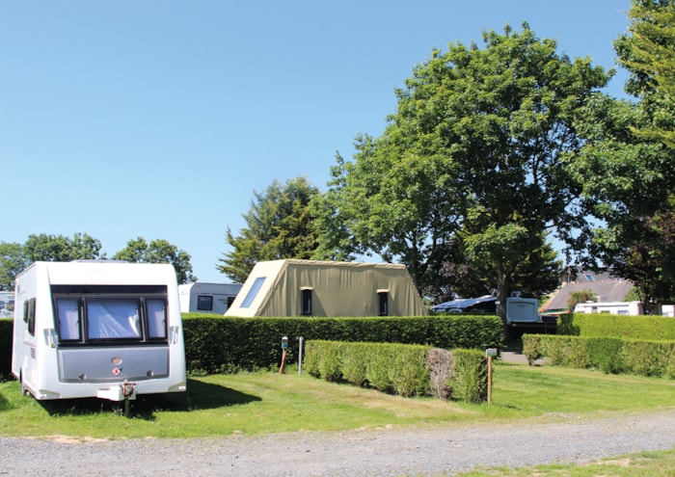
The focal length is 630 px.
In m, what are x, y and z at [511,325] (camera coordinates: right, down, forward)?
(9.10, 4.54, 33.16)

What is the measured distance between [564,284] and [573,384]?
183ft

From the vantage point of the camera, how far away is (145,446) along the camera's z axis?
795cm

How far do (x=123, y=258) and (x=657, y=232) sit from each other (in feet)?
201

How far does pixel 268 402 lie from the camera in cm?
1188

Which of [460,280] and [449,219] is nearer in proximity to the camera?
[449,219]

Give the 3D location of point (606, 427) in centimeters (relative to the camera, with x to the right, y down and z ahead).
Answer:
(402, 283, 948)

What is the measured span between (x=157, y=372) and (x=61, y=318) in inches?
70.0

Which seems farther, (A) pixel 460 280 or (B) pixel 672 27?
(A) pixel 460 280

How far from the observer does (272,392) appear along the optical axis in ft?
43.2

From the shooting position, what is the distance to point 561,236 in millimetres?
28547

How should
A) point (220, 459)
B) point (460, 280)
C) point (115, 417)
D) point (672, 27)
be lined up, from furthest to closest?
point (460, 280) > point (672, 27) > point (115, 417) > point (220, 459)

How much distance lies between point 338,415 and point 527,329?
24460mm

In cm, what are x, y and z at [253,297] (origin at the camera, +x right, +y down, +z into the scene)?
(-250, 174, 1880)

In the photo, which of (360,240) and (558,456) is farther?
(360,240)

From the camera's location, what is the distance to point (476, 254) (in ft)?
84.8

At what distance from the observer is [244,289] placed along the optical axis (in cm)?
1980

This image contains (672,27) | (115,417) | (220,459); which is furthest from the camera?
(672,27)

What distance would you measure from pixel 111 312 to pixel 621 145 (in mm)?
16716

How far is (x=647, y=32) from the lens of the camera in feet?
64.5

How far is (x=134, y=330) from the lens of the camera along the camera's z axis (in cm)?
1071

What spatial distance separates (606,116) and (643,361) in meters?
8.75

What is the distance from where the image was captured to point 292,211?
4766cm
